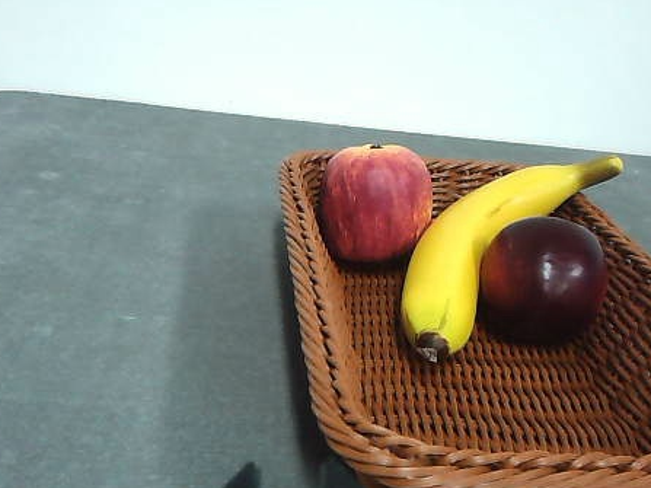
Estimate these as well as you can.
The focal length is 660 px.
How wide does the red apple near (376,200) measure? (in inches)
Something like 2.6 inches.
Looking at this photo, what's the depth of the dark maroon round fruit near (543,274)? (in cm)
It's about 33.4 centimetres away.
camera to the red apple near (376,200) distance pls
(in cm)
It's about 37.8 centimetres away.
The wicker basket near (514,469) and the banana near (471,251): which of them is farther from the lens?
The banana is farther.
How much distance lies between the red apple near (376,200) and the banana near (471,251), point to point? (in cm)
Just about 6.1 centimetres.
